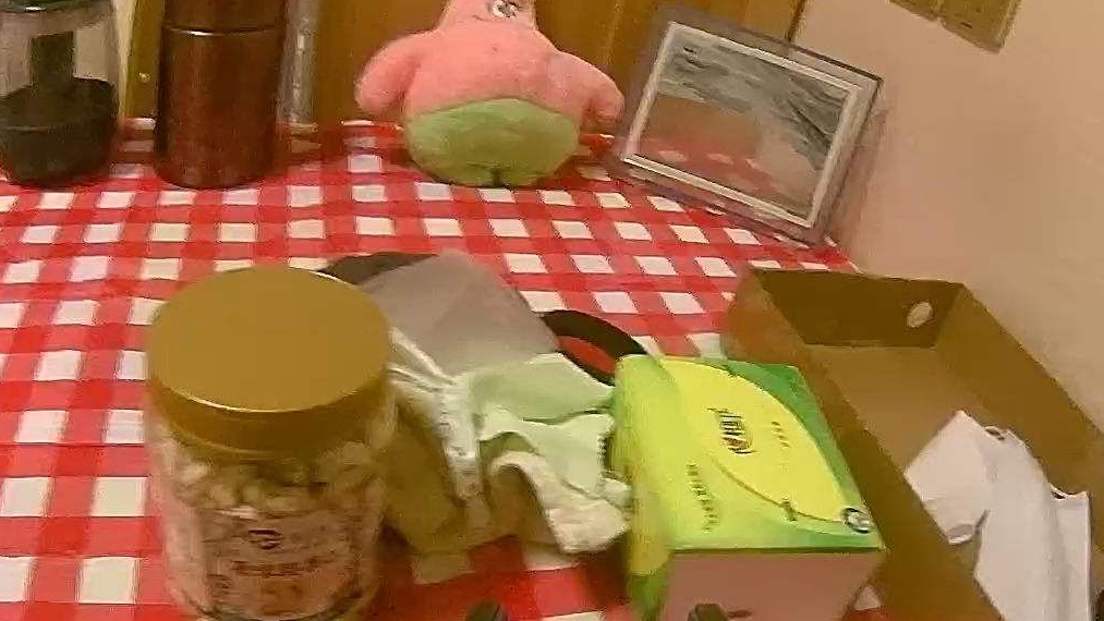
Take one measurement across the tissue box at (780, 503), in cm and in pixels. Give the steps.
Actual size: about 10.5 cm
Endpoints: (630, 503), (864, 503)
Apparent size = 864 - 630 = 234 px
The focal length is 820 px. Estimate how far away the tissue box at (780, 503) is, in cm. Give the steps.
Depth = focal length * actual size / apparent size = 820 * 10.5 / 234 = 36.8 cm
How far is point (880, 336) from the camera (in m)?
0.620
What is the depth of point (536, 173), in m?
0.708
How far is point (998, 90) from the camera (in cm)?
56.5
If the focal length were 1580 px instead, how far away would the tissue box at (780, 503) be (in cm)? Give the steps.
Depth = focal length * actual size / apparent size = 1580 * 10.5 / 234 = 70.9 cm
